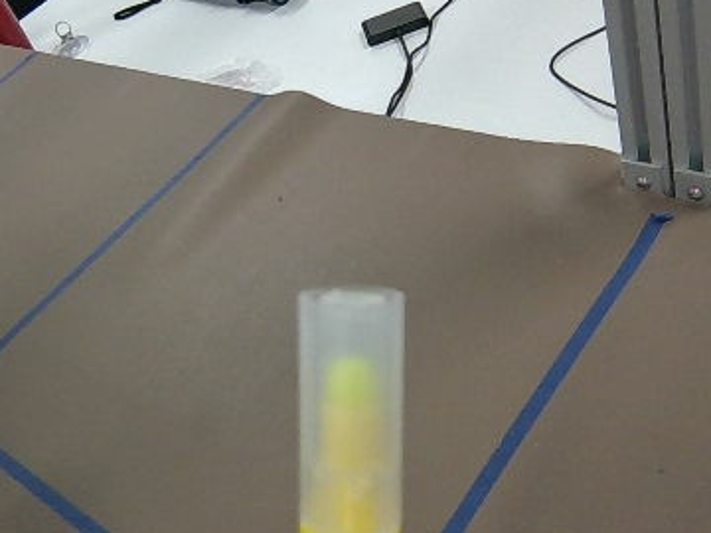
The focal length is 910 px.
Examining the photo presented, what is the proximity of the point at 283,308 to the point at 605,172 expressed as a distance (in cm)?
23.7

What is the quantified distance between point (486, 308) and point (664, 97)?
0.163 metres

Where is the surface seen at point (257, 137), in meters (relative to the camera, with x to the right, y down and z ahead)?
(-0.087, -0.115, 0.800)

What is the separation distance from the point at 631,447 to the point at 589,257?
0.141 metres

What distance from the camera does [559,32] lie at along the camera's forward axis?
3.185 ft

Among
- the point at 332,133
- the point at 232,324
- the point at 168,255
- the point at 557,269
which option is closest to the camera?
the point at 557,269

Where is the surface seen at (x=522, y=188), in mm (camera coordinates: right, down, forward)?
(116, -55, 651)

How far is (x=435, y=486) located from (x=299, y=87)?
645 millimetres

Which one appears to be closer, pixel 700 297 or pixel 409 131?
pixel 700 297

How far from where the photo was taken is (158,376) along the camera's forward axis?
623 mm

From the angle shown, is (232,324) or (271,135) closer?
(232,324)

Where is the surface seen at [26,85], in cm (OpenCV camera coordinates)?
(-38.4, -21.1, 103.0)

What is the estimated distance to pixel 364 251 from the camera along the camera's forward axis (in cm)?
65.2

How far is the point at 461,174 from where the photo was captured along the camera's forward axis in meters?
0.682

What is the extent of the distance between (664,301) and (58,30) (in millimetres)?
1113

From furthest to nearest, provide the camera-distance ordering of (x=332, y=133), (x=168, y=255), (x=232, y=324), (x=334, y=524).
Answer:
1. (x=332, y=133)
2. (x=168, y=255)
3. (x=232, y=324)
4. (x=334, y=524)

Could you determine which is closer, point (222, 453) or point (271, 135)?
point (222, 453)

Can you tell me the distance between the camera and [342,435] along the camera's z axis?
0.463 ft

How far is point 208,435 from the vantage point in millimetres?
573

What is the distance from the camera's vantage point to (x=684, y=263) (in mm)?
562

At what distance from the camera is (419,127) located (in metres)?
0.739

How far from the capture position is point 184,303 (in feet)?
2.204

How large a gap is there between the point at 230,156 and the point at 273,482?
0.347 m
